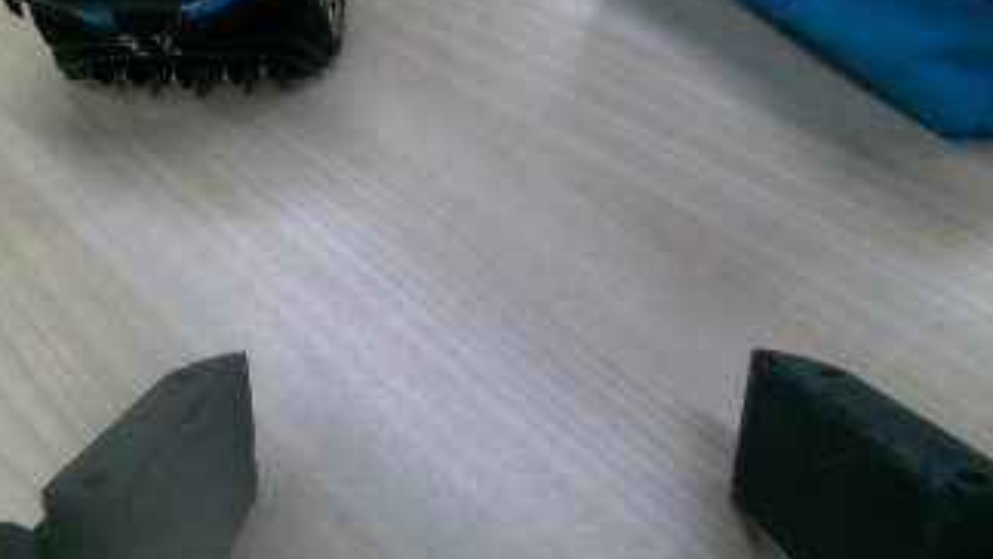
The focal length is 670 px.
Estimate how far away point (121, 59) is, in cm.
14.0
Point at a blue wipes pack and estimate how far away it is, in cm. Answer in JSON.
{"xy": [969, 50], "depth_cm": 11.5}
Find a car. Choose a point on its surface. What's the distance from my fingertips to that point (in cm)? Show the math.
Where the fingertips would meet: pixel (490, 401), depth ≈ 11.2 cm
Car: pixel (142, 35), depth ≈ 12.9 cm
Forward = object depth − fingertip depth = 12.9 − 11.2 = 1.7 cm
Right of the fingertips ≈ -6.6 cm
Down from the fingertips ≈ -7.0 cm
Distance = √(forward² + right² + down²) = √(1.7² + (-6.6)² + (-7.0)²) = 9.8 cm
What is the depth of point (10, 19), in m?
0.168
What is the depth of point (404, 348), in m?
0.116
